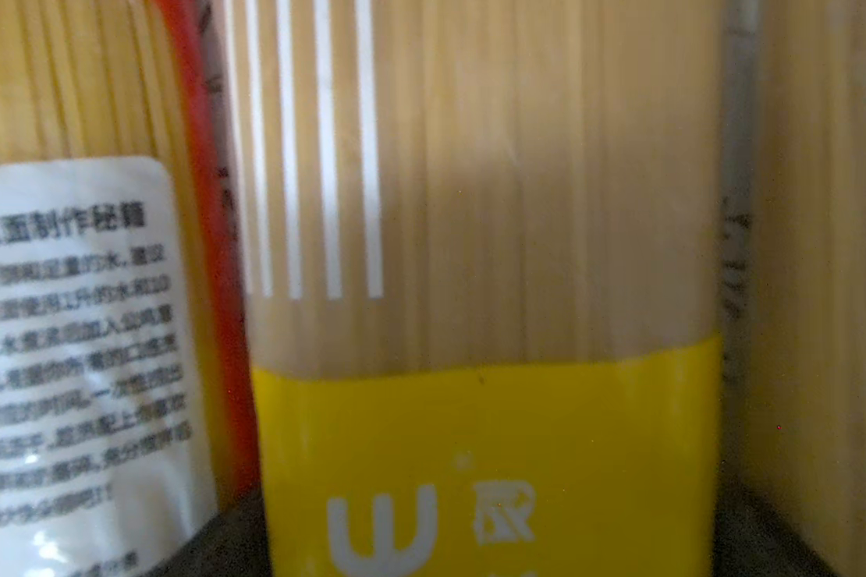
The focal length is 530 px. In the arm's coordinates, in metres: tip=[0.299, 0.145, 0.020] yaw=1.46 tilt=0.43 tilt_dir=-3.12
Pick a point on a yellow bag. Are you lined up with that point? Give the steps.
Yellow bag: at (489, 86)
Going straight down, the gripper lands at: (492, 516)
Gap right in the image: about 0.001 m
Gap up in the image: about 0.069 m
Image right, in the arm's axes = (cos(yaw), sin(yaw)) = (cos(1.46), sin(1.46)) = (0.111, 0.994)
Image up, in the arm's axes = (-sin(yaw), cos(yaw)) = (-0.994, 0.111)
Move = gap right * image right + gap up * image up = 0.001 * (0.111, 0.994) + 0.069 * (-0.994, 0.111) = (-0.068, 0.009) m
Target = tip + move = (0.299, 0.145) + (-0.068, 0.009) = (0.231, 0.154) m
Distance to move = sqrt((-0.068)^2 + 0.009^2) = 0.069 m
Lined up (within 0.02 m)? 0.069 >= 0.02, so no
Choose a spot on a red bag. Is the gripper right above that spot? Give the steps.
Red bag: at (19, 4)
Going straight down, the gripper lands at: (492, 516)
Gap right in the image: about -0.067 m
Gap up in the image: about 0.080 m
Image right, in the arm's axes = (cos(yaw), sin(yaw)) = (cos(1.46), sin(1.46)) = (0.111, 0.994)
Image up, in the arm's axes = (-sin(yaw), cos(yaw)) = (-0.994, 0.111)
Move = gap right * image right + gap up * image up = -0.067 * (0.111, 0.994) + 0.080 * (-0.994, 0.111) = (-0.087, -0.058) m
Target = tip + move = (0.299, 0.145) + (-0.087, -0.058) = (0.212, 0.087) m
Distance to move = sqrt((-0.087)^2 + (-0.058)^2) = 0.105 m
Lined up (within 0.02 m)? 0.105 >= 0.02, so no
